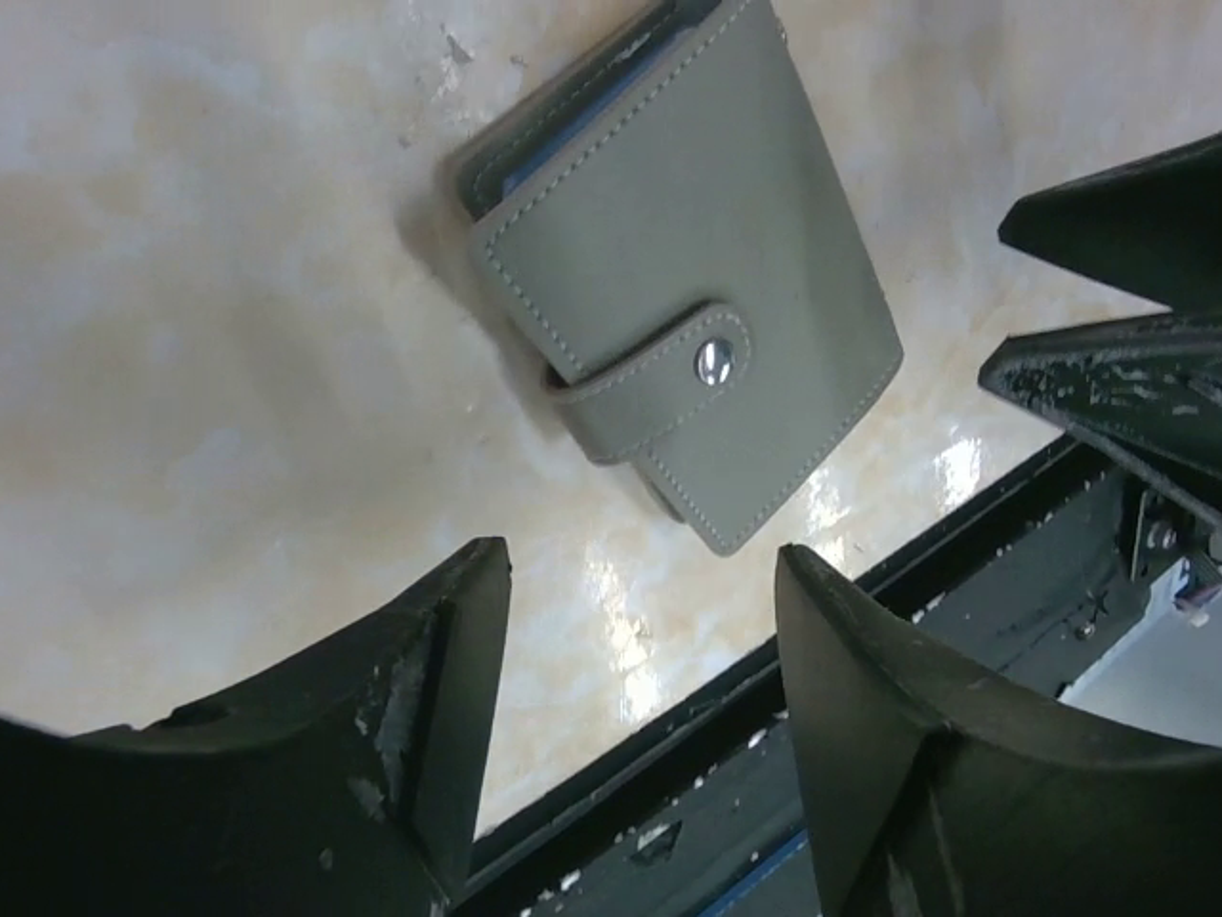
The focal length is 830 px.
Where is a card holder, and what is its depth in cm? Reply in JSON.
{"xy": [671, 253], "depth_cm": 15.9}
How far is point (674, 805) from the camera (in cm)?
25.7
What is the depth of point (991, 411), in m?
0.276
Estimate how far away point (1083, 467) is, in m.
0.331
